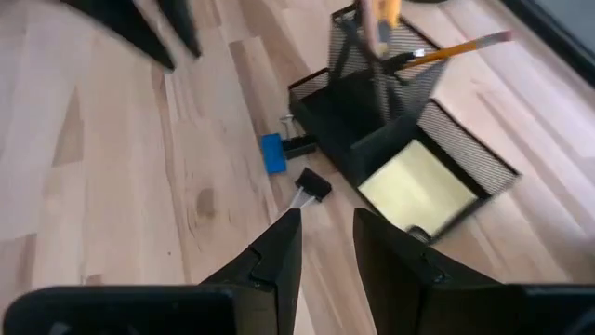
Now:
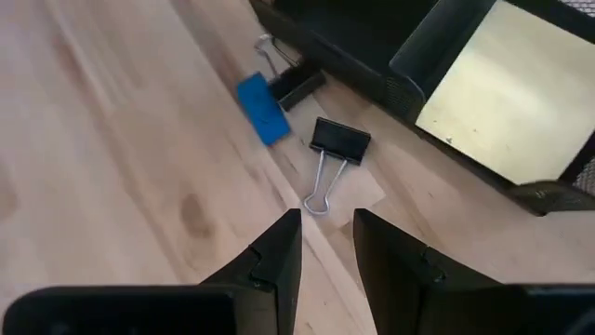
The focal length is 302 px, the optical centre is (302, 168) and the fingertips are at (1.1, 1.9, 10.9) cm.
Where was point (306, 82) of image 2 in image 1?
[304, 147]
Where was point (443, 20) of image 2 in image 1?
[385, 138]
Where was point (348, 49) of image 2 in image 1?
[333, 138]
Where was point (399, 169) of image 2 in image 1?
[342, 211]
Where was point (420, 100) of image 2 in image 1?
[362, 170]
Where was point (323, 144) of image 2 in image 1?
[303, 183]
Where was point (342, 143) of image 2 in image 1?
[315, 186]
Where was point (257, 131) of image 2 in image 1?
[266, 164]
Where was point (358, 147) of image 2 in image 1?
[324, 191]
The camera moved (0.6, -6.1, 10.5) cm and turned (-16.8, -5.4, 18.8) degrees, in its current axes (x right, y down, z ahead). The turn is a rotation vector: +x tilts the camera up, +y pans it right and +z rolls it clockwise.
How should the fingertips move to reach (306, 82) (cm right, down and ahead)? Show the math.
In image 1: (304, 147)
Lens distortion: small
Without the rotation = (304, 147) rotated by (16.8, 5.4, -18.8) degrees = (311, 50)
Disparity in y = 50 - 82 = -32 px
Pixels from centre = 50 - 168 = -118 px
Depth = (focal length · move down - pixels from centre · move ahead) / disparity = (302 · (-6.1) - (-118) · 10.5) / (-32) = (-1842.2 - (-1239)) / (-32) = -603.2 / (-32) = 18.9 cm
Right of the camera = (x - centre x) · depth / focal length = (306 - 302) · 18.9 / 302 = 0.3 cm
Down from the camera = (y - centre y) · depth / focal length = (82 - 168) · 18.9 / 302 = -5.4 cm
Offset = (right, down, depth) - fingertips = (0.3, -5.4, 18.9) - (1.1, 1.9, 10.9) = (-0.8, -7.3, 8.0) cm
Between the fingers? no
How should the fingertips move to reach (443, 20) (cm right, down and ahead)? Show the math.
In image 1: (385, 138)
Lens distortion: small
Without the rotation = (385, 138) rotated by (16.8, 5.4, -18.8) degrees = (394, 8)
Disparity in x = 394 - 443 = -49 px
Pixels from centre = 394 - 302 = 92 px
Depth = (focal length · move right - pixels from centre · move ahead) / disparity = (302 · 0.6 - 92 · 10.5) / (-49) = (181.2 - 966) / (-49) = -784.8 / (-49) = 16.0 cm
Right of the camera = (x - centre x) · depth / focal length = (443 - 302) · 16.0 / 302 = 7.5 cm
Down from the camera = (y - centre y) · depth / focal length = (20 - 168) · 16.0 / 302 = -7.8 cm
Offset = (right, down, depth) - fingertips = (7.5, -7.8, 16.0) - (1.1, 1.9, 10.9) = (6.4, -9.7, 5.1) cm
Between the fingers? no
